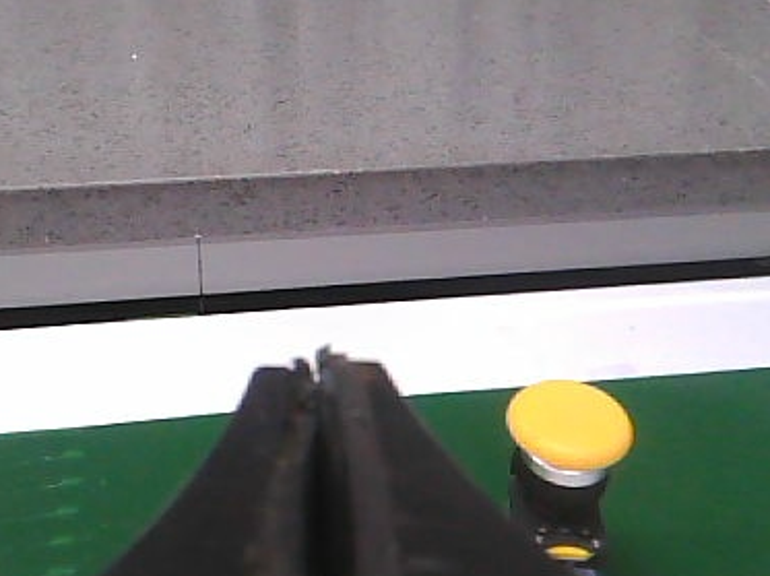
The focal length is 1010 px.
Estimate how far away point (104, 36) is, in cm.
75.3
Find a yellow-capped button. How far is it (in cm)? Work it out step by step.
Position in the image: (568, 424)
Endpoints: (508, 425), (632, 425)
Apparent size = 632 - 508 = 124 px
True size: about 4.0 cm
Depth = focal length * true size / apparent size = 1010 * 4.0 / 124 = 32.6 cm
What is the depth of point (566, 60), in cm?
71.3
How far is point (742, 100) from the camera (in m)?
0.651
